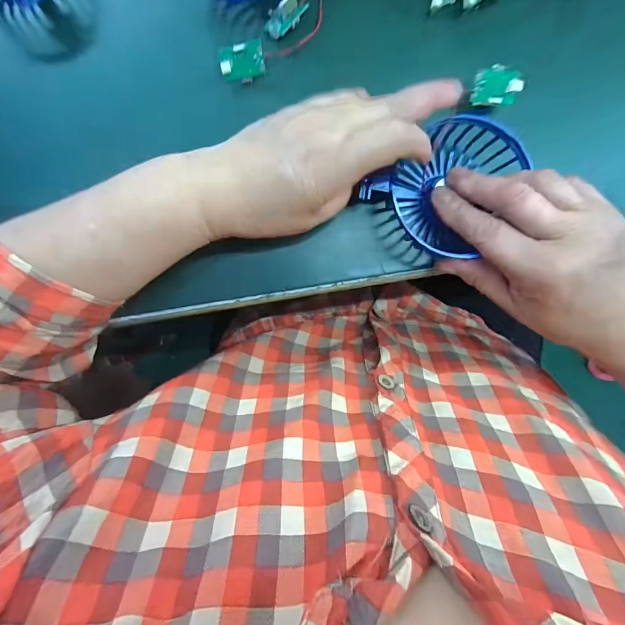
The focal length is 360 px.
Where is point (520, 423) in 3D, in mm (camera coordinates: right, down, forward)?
(130, 68, 246)

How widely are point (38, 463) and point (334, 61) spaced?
1.036 ft

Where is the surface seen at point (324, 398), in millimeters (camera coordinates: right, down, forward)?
(7, 57, 254)

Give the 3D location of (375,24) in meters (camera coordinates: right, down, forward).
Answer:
(0.045, -0.206, 0.240)

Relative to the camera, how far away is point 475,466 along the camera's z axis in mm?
219

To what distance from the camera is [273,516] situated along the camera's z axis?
0.183 meters

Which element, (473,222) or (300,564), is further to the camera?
(473,222)

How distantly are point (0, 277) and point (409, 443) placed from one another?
245 millimetres

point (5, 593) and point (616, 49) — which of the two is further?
point (616, 49)

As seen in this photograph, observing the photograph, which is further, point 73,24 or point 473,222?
point 73,24

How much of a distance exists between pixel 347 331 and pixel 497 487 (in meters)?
0.165

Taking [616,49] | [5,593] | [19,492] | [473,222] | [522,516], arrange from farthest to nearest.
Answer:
[616,49] → [473,222] → [522,516] → [19,492] → [5,593]

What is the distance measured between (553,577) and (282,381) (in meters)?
0.169

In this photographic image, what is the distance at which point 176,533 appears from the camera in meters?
0.176

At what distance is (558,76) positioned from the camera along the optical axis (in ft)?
2.160

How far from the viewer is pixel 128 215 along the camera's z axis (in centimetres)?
18.5

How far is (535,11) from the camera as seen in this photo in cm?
25.9

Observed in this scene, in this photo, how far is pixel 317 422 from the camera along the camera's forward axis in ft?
0.778

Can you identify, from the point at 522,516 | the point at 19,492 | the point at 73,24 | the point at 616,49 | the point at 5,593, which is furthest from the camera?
the point at 616,49

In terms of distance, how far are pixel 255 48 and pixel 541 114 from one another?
71.5 cm

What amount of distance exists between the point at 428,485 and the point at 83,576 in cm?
16.5

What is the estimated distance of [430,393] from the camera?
0.274m

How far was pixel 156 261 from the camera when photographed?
0.210 metres
